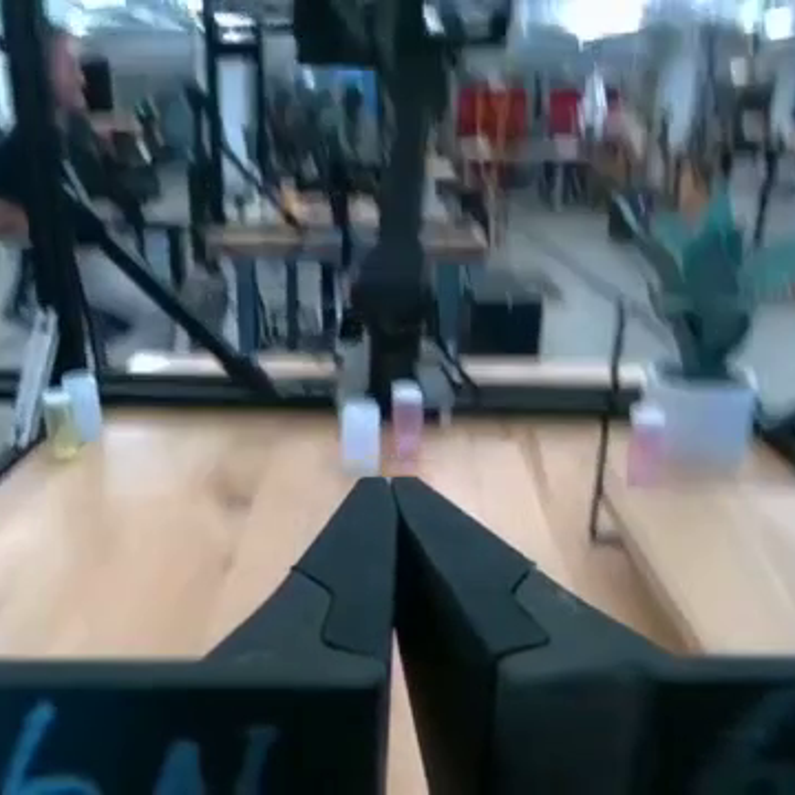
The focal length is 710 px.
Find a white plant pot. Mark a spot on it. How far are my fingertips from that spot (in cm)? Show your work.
Where the fingertips would meet: at (393, 509), depth ~ 10.9 cm
White plant pot: at (709, 407), depth ~ 63.7 cm
Ahead = object depth - fingertip depth = 63.7 - 10.9 = 52.8 cm
Right of the fingertips ~ 33.7 cm
Down from the fingertips ~ -0.1 cm
Distance = sqrt(ahead**2 + right**2 + down**2) = sqrt(52.8**2 + 33.7**2 + (-0.1)**2) = 62.6 cm
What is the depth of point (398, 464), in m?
0.669
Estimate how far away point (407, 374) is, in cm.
74.7
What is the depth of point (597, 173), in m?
4.010
